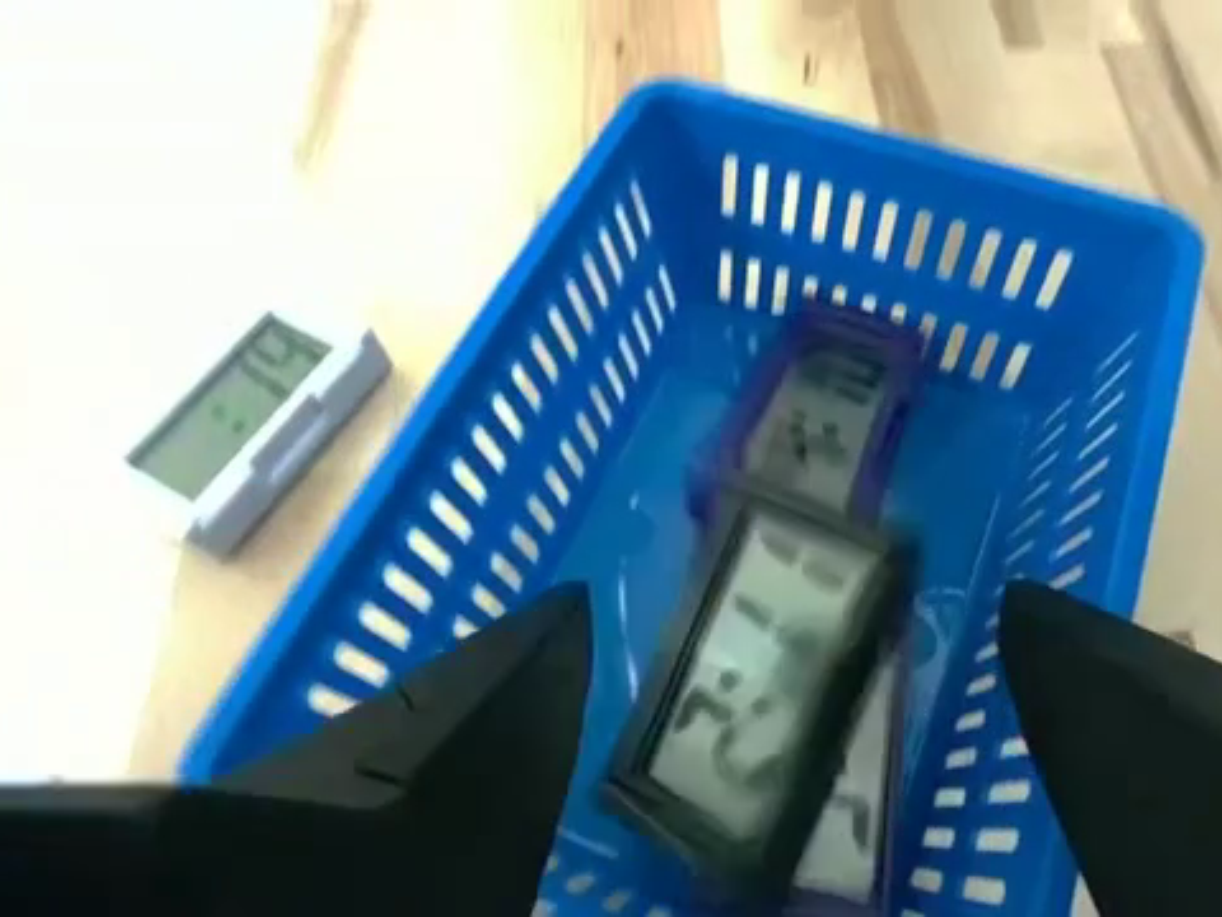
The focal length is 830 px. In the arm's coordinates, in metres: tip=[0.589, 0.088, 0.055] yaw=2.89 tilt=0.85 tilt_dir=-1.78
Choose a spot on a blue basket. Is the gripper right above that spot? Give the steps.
Blue basket: pixel (546, 485)
Going straight down, the gripper lands at: (796, 679)
Error right in the picture ≈ -0.050 m
Error up in the picture ≈ 0.042 m
Picture right, in the arm's axes = (cos(yaw), sin(yaw)) = (cos(2.89), sin(2.89)) = (-0.969, 0.249)
Picture up, in the arm's axes = (-sin(yaw), cos(yaw)) = (-0.249, -0.969)
Move = error right × picture right + error up × picture up = -0.050 × (-0.969, 0.249) + 0.042 × (-0.249, -0.969) = (0.038, -0.053) m
New position = tip + move = (0.589, 0.088) + (0.038, -0.053) = (0.627, 0.035) m
Length of the move = √(0.038² + (-0.053)²) = 0.065 m
Lined up (within 0.02 m)? 0.065 ≥ 0.02, so no
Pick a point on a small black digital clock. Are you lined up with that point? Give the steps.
Small black digital clock: pixel (759, 668)
Going straight down, the gripper lands at: (796, 679)
Error right in the picture ≈ -0.007 m
Error up in the picture ≈ 0.001 m
Picture right, in the arm's axes = (cos(yaw), sin(yaw)) = (cos(2.89), sin(2.89)) = (-0.969, 0.249)
Picture up, in the arm's axes = (-sin(yaw), cos(yaw)) = (-0.249, -0.969)
Move = error right × picture right + error up × picture up = -0.007 × (-0.969, 0.249) + 0.001 × (-0.249, -0.969) = (0.007, -0.003) m
New position = tip + move = (0.589, 0.088) + (0.007, -0.003) = (0.596, 0.085) m
Length of the move = √(0.007² + (-0.003)²) = 0.008 m
Lined up (within 0.02 m)? 0.008 < 0.02, so yes
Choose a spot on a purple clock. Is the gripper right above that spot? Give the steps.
Purple clock: pixel (821, 421)
Going straight down, the gripper lands at: (796, 679)
Error right in the picture ≈ 0.008 m
Error up in the picture ≈ 0.059 m
Picture right, in the arm's axes = (cos(yaw), sin(yaw)) = (cos(2.89), sin(2.89)) = (-0.969, 0.249)
Picture up, in the arm's axes = (-sin(yaw), cos(yaw)) = (-0.249, -0.969)
Move = error right × picture right + error up × picture up = 0.008 × (-0.969, 0.249) + 0.059 × (-0.249, -0.969) = (-0.022, -0.055) m
New position = tip + move = (0.589, 0.088) + (-0.022, -0.055) = (0.567, 0.033) m
Length of the move = √((-0.022)² + (-0.055)²) = 0.059 m
Lined up (within 0.02 m)? 0.059 ≥ 0.02, so no
